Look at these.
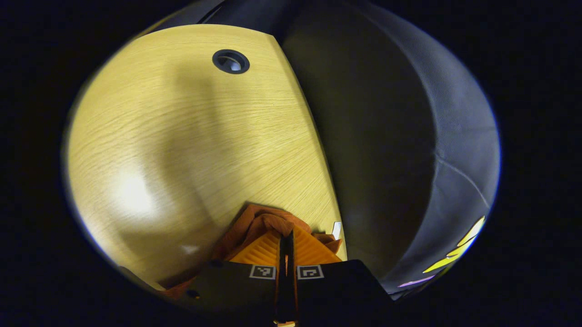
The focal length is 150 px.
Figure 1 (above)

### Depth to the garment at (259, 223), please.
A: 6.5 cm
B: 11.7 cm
B

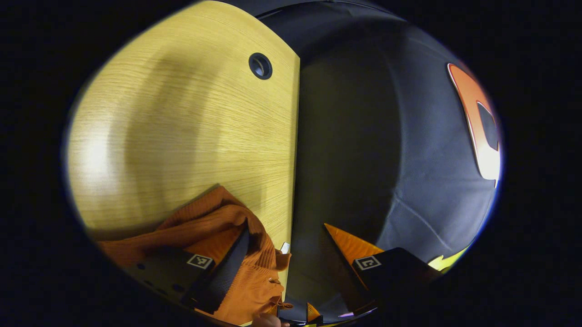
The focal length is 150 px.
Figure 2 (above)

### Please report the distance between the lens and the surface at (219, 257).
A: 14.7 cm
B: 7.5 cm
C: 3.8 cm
B

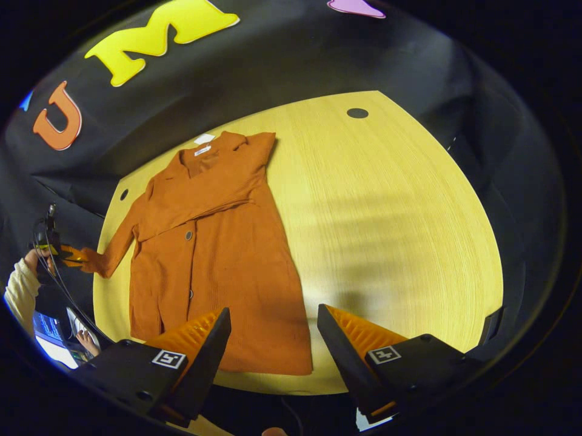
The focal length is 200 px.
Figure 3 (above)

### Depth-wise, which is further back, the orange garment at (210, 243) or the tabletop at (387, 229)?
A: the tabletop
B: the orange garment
B

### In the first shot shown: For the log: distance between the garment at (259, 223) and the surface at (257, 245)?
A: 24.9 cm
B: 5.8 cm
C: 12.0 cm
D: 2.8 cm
D

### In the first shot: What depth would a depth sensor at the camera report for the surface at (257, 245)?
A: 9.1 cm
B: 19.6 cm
A

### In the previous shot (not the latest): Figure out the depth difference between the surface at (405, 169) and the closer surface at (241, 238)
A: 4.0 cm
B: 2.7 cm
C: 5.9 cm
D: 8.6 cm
C

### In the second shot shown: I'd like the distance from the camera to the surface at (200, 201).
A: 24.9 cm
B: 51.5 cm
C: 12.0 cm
C

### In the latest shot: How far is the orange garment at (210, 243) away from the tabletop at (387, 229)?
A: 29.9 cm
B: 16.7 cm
A

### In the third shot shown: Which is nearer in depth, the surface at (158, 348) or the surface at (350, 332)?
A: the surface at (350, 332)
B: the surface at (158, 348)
B

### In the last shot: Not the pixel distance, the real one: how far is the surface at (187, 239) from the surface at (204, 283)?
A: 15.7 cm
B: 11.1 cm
B

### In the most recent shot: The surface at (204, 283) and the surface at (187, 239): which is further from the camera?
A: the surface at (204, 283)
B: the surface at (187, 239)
B

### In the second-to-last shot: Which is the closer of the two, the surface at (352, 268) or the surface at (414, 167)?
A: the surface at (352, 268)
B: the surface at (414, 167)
A

